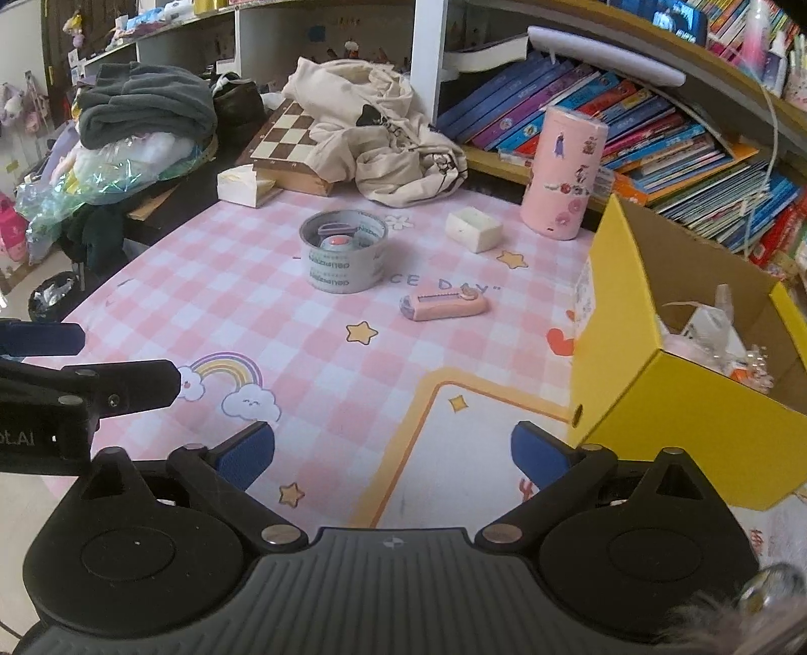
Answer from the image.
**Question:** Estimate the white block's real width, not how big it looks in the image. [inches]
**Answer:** A gripper closing on the white block needs an opening of about 2.6 inches.

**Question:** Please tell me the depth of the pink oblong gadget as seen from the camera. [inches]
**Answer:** The range from the camera to the pink oblong gadget is 12.4 inches.

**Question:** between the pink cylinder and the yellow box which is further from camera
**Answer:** Seen from the camera, of the pink cylinder and the yellow box the further one is the pink cylinder.

